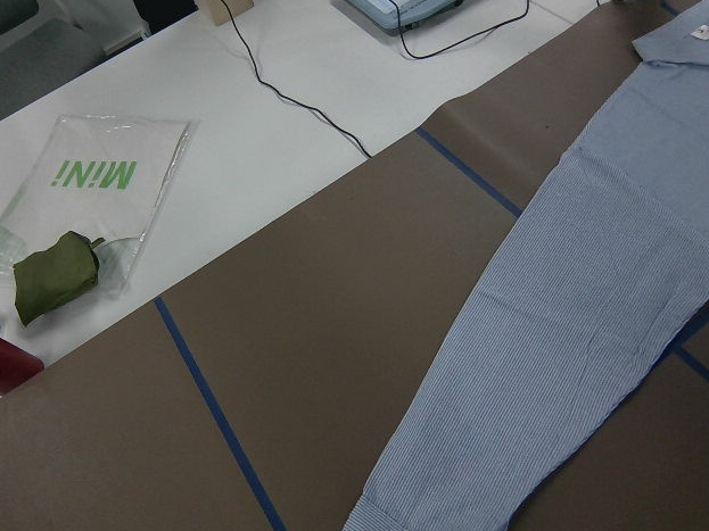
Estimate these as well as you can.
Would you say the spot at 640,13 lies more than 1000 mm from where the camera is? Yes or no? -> no
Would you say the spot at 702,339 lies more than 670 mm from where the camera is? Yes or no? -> no
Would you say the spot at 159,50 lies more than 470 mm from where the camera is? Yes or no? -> yes
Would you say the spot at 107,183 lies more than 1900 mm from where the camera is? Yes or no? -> no
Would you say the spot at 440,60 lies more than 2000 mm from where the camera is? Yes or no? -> no
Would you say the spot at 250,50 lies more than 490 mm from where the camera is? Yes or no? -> yes
